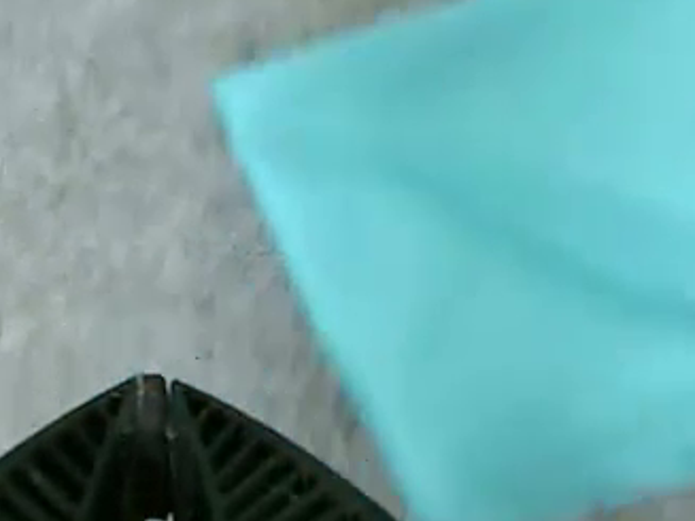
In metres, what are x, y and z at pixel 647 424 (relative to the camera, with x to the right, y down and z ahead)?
(0.075, 0.041, 0.262)

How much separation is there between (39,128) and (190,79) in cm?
4.4

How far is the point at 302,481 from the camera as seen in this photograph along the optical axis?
0.108 meters

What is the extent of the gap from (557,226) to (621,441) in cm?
5.7

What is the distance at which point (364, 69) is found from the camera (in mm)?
256

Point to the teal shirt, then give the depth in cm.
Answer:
(611,194), 26.2 cm

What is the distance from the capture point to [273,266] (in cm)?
26.6

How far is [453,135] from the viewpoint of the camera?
10.13 inches

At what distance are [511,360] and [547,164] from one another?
0.051m

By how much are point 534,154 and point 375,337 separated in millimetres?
63

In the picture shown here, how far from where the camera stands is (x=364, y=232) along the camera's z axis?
251 mm

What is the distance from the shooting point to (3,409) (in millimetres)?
256

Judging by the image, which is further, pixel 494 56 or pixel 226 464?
pixel 494 56

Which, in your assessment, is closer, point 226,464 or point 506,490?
point 226,464

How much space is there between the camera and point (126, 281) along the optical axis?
261 millimetres

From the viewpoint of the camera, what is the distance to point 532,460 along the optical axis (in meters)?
0.256

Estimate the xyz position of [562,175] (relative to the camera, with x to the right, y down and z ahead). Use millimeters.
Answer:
(55, -22, 261)
